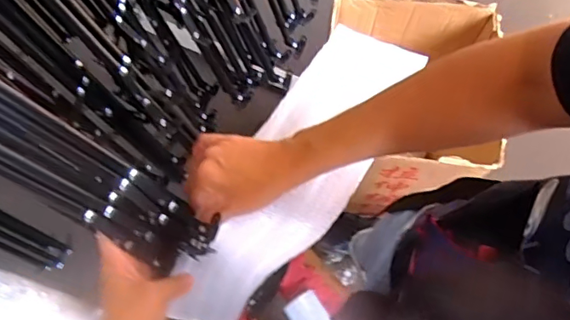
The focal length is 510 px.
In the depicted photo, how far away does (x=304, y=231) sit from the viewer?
47.8 centimetres

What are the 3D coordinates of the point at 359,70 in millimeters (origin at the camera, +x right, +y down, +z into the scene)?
(80, -96, 549)

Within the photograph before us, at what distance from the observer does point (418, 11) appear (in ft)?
2.972

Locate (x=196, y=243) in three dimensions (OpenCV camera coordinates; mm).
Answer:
(-76, 72, 442)

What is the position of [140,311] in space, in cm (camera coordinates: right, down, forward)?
(-10.4, 10.9, 37.4)

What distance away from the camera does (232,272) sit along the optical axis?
500mm

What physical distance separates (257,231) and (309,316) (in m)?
0.569

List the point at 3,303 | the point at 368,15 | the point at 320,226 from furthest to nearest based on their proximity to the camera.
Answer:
the point at 368,15 > the point at 320,226 > the point at 3,303

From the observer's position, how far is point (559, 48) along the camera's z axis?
1.006ft

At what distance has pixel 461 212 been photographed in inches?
14.13

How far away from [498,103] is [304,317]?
72.8 cm

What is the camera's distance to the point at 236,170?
416 millimetres

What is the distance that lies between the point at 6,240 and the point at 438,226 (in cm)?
56.2

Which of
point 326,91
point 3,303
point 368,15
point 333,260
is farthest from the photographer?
point 333,260

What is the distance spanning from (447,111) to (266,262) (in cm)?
23.1

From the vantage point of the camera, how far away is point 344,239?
4.135 feet

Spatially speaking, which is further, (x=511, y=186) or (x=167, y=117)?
(x=167, y=117)

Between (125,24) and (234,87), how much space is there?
0.219 meters

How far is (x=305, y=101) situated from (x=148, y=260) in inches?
8.52

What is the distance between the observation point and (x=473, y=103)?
1.191ft

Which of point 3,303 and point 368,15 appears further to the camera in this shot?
point 368,15

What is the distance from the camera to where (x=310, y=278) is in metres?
1.034

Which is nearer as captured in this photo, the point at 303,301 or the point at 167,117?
the point at 167,117
